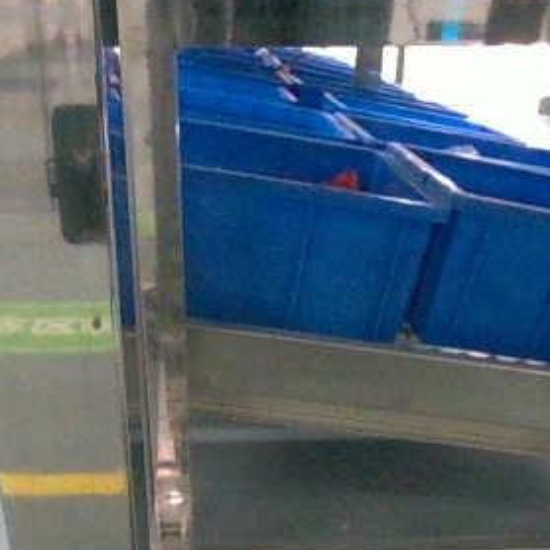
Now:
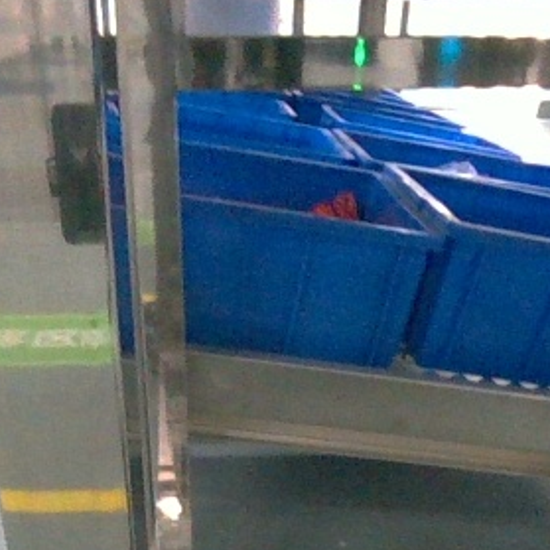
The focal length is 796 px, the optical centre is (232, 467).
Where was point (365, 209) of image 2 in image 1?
[368, 185]
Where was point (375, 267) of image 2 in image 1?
[378, 240]
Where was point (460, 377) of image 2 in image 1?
[465, 354]
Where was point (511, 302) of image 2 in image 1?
[516, 277]
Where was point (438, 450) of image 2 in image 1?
[442, 428]
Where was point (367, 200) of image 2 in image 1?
[370, 177]
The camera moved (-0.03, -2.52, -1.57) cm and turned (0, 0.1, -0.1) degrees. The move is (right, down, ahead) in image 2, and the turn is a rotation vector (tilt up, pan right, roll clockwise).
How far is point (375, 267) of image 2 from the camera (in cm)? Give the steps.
Same point in image 1: (378, 240)
Lens distortion: small
Without the rotation = (378, 240) rotated by (0, -0.1, 0.1) degrees = (377, 240)
Shift in y = 240 - 267 = -27 px
Pixels from centre = 240 - 467 = -227 px
Depth = (focal length * move down - pixels from centre * move ahead) / shift = (796 * (-2.52) - (-227) * (-1.57)) / (-27) = (-2005.92 - 356.39) / (-27) = -2362.31 / (-27) = 87.5 cm
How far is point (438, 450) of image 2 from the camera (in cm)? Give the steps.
Same point in image 1: (442, 428)
Lens distortion: small
Without the rotation = (442, 428) rotated by (0, -0.1, 0.1) degrees = (441, 428)
Shift in y = 428 - 450 = -22 px
Pixels from centre = 428 - 467 = -39 px
Depth = (focal length * move down - pixels from centre * move ahead) / shift = (796 * (-2.52) - (-39) * (-1.57)) / (-22) = (-2005.92 - 61.23) / (-22) = -2067.15 / (-22) = 94.0 cm
